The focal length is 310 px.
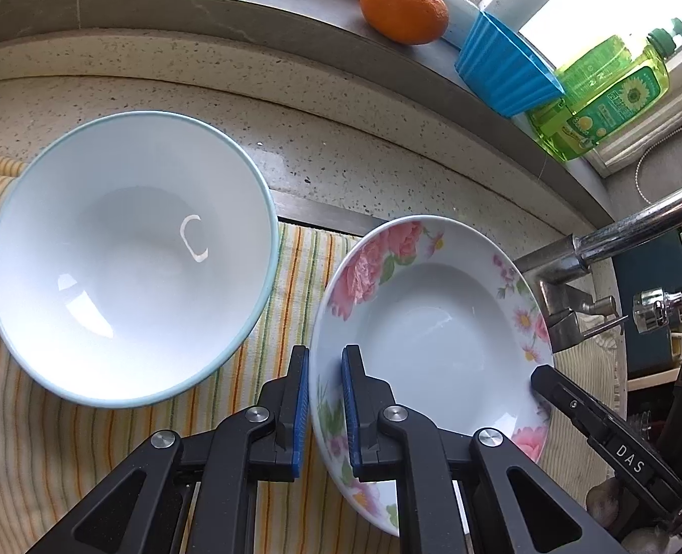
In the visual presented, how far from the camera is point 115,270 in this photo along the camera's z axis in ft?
0.331

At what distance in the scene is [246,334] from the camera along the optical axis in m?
0.085

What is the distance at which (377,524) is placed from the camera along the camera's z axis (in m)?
0.093

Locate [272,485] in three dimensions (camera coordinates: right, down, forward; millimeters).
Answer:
(-30, 97, 117)

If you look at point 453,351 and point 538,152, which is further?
point 538,152

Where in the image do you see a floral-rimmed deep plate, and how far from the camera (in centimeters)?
(433, 323), 17.4 centimeters

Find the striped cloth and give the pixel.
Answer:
[81, 443]

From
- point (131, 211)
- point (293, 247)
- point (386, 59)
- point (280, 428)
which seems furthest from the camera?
point (386, 59)

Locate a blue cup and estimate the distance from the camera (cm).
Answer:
(503,72), 19.3 cm

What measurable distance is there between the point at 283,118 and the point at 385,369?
21.1cm

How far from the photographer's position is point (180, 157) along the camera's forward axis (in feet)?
0.336

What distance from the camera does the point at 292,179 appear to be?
0.218 meters

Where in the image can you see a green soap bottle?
[608,97]

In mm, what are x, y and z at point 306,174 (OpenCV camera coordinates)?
(-26, -78, 225)

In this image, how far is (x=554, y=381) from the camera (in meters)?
0.157

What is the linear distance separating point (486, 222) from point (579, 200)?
0.194m

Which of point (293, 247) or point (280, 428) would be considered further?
point (293, 247)

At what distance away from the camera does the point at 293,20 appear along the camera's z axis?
169 millimetres

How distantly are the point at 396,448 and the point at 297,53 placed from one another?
0.851 feet

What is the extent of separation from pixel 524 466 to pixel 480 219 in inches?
11.43

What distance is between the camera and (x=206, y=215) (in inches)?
4.30
